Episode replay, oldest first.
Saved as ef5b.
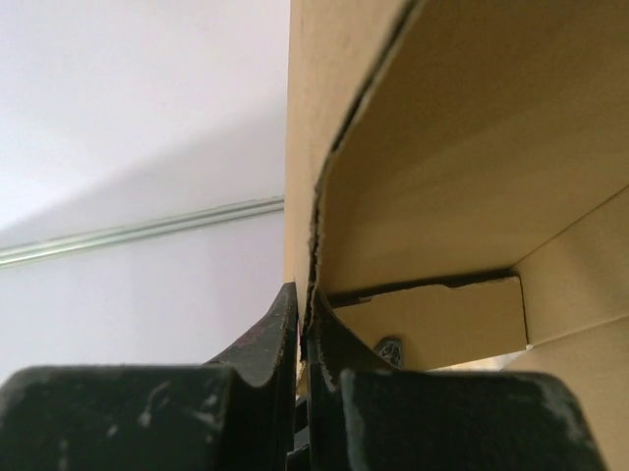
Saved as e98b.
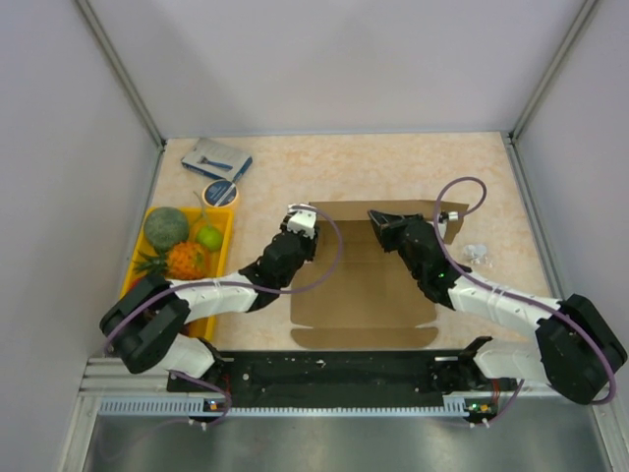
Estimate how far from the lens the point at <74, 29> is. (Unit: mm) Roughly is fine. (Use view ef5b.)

455

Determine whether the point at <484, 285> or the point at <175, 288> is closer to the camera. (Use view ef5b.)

point at <484, 285>

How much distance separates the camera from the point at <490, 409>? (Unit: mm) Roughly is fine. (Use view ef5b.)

32

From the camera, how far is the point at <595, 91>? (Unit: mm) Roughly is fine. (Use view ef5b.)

142

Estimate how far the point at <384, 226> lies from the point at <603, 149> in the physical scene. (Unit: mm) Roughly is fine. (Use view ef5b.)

104

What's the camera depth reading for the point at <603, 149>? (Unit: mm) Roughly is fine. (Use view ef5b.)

172

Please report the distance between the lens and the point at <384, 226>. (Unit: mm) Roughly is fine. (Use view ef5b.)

200

